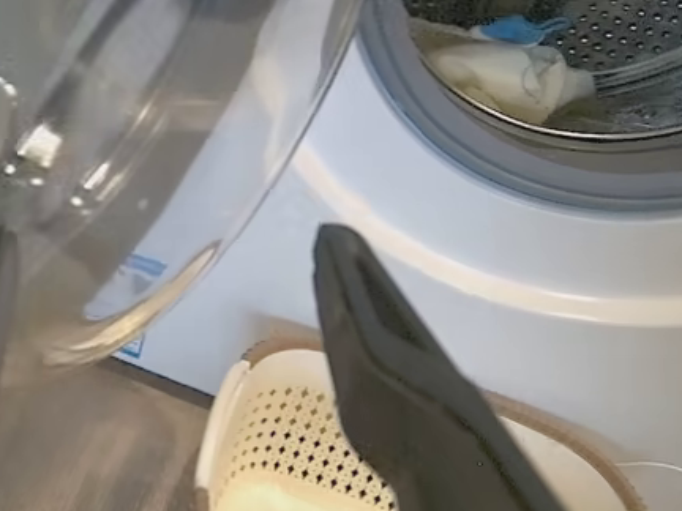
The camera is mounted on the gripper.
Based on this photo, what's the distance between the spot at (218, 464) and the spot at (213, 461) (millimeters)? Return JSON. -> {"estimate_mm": 46}
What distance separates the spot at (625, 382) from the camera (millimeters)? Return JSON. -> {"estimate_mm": 615}
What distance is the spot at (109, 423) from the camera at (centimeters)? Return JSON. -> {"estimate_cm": 69.0}
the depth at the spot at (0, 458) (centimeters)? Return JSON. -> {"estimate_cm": 63.0}
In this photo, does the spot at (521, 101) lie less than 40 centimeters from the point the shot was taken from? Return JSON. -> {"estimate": false}
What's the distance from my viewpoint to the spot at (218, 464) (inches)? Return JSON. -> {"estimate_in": 21.6}
